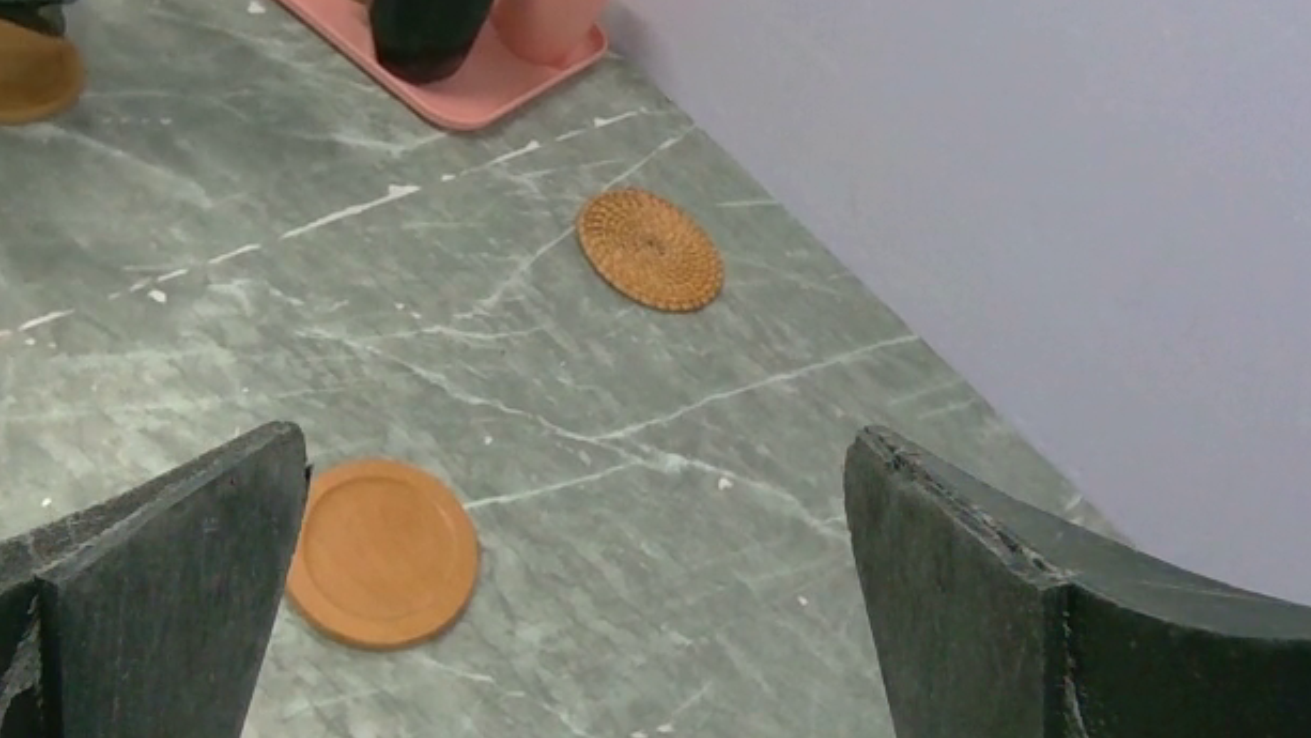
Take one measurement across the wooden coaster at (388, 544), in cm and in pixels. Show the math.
Actual span ≈ 8.8 cm
Edge pixels: (365, 647), (410, 466)
Span in the image = √((410 - 365)² + (647 - 466)²) = 187 px
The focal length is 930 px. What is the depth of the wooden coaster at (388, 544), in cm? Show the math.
Depth = focal length · actual span / span in the image = 930 · 8.8 / 187 = 43.8 cm
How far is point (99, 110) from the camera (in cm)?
51.1
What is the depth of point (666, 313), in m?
0.601
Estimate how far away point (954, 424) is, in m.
0.656
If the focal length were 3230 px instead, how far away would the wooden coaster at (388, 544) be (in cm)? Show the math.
Depth = focal length · actual span / span in the image = 3230 · 8.8 / 187 = 152.0 cm
